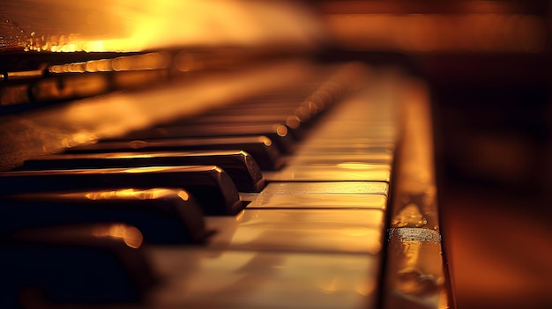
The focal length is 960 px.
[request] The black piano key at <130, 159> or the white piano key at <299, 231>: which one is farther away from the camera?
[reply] The black piano key, it's more distant.
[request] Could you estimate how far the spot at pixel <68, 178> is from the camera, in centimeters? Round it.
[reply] Its depth is about 33 cm.
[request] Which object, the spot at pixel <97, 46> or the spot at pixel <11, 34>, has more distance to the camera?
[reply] the spot at pixel <97, 46>
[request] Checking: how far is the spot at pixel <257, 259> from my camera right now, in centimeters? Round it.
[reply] The camera is 27 cm from the spot at pixel <257, 259>.
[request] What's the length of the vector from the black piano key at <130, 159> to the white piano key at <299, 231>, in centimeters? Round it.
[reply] Close to 10 cm.
